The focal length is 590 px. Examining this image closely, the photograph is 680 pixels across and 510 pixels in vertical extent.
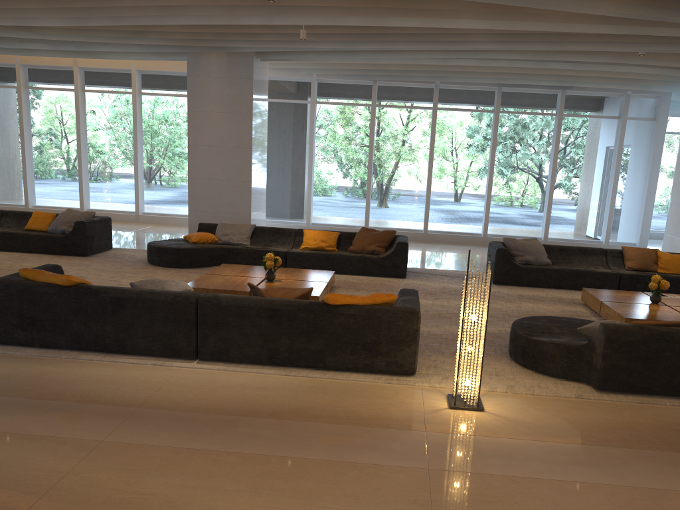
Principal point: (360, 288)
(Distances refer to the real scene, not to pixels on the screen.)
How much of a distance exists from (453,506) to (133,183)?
42.9 feet

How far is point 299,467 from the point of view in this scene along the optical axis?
11.3 ft

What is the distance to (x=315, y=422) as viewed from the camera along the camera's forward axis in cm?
404

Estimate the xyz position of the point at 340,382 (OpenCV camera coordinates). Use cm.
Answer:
(-16, 76, 478)

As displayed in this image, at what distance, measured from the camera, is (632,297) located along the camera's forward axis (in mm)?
7645

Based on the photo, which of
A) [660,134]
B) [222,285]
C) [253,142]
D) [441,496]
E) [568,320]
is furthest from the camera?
[660,134]

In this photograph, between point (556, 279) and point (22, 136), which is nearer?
point (556, 279)

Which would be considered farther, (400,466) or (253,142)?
(253,142)

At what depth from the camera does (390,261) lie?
29.7 ft

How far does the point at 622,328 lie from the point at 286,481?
118 inches

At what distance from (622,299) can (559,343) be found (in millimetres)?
2898

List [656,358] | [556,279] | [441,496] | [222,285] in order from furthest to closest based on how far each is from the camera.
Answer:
[556,279]
[222,285]
[656,358]
[441,496]

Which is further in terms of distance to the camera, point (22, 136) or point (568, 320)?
point (22, 136)

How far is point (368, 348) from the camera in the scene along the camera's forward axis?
193 inches

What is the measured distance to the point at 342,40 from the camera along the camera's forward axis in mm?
9348

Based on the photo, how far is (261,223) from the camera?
40.6ft

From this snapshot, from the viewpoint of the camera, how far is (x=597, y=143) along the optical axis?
13.2 metres

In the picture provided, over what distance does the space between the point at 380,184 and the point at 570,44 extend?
5989mm

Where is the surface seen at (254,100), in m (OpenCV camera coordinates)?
(-2.00, -3.54, 11.06)

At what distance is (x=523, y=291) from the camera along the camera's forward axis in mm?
8658

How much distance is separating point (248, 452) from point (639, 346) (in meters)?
3.17

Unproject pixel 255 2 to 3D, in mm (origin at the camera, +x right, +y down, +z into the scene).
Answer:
(-1365, -3717, 7653)

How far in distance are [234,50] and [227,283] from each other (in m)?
5.24
